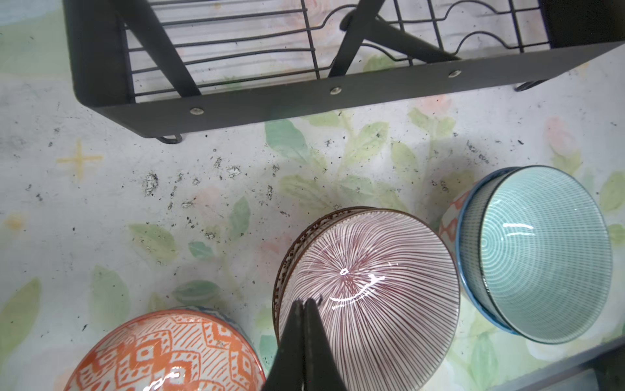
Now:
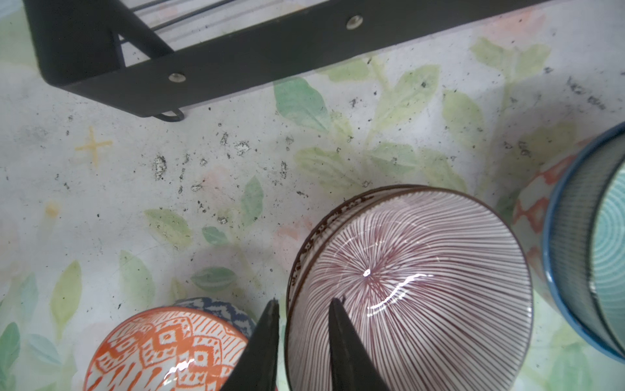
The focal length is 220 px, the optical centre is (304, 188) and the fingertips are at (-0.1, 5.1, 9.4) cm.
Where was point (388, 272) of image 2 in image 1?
[360, 274]
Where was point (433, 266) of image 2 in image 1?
[395, 273]
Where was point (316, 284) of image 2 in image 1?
[301, 274]
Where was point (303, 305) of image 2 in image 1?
[289, 295]
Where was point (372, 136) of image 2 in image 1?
[341, 169]
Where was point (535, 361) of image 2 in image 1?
[460, 349]
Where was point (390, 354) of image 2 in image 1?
[353, 339]
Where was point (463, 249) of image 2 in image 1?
[417, 261]
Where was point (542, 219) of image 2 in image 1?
[455, 232]
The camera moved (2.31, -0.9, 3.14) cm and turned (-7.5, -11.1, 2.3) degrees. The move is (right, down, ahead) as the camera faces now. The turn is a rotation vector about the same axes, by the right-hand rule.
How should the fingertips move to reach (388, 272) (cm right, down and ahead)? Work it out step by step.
Match in image 1: (360, 274)
Lens distortion: small
Without the rotation = (360, 274) rotated by (7.5, 11.1, -2.3) degrees = (408, 244)
Disparity in y = 244 − 272 = -28 px
Pixels from centre = 244 − 188 = 56 px
Depth = (focal length × move down − pixels from centre × move ahead) / disparity = (220 × (-0.9) − 56 × 3.14) / (-28) = (-198 − 175.84) / (-28) = -373.84 / (-28) = 13.4 cm
Right of the camera ≈ 5.1 cm
Down from the camera ≈ 4.8 cm
From the fingertips = (right, down, depth) − fingertips = (5.1, 4.8, 13.4) − (-0.1, 5.1, 9.4) = (5.2, -0.3, 4.0) cm
Is that point where the fingertips would close? no
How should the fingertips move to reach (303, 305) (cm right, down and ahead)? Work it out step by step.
Match in image 1: (289, 295)
Lens distortion: small
Without the rotation = (289, 295) rotated by (7.5, 11.1, -2.3) degrees = (335, 262)
Disparity in y = 262 − 305 = -43 px
Pixels from centre = 262 − 188 = 74 px
Depth = (focal length × move down − pixels from centre × move ahead) / disparity = (220 × (-0.9) − 74 × 3.14) / (-43) = (-198 − 232.36) / (-43) = -430.36 / (-43) = 10.0 cm
Right of the camera ≈ -0.1 cm
Down from the camera ≈ 5.0 cm
From the fingertips = (right, down, depth) − fingertips = (-0.1, 5.0, 10.0) − (-0.1, 5.1, 9.4) = (0.0, -0.1, 0.6) cm
Is that point where the fingertips would close? maybe
